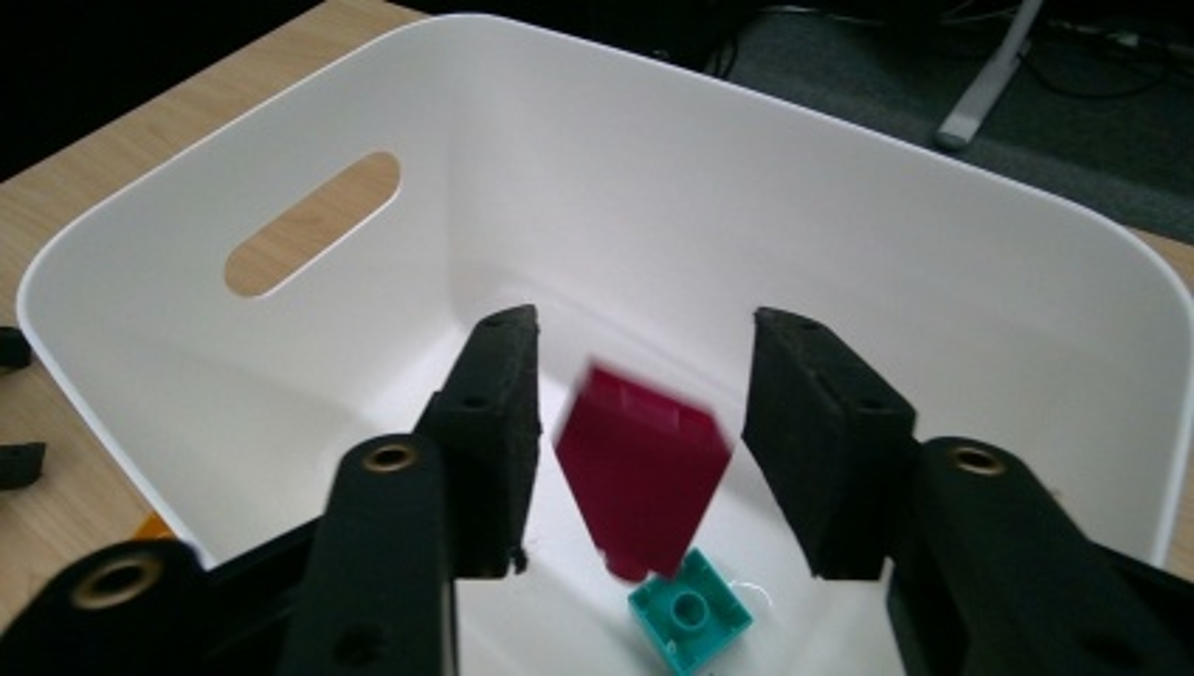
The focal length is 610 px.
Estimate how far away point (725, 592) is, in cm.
21.8
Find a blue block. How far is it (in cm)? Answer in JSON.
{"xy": [691, 612], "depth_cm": 22.0}
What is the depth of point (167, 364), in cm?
20.6
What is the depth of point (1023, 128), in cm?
140.0
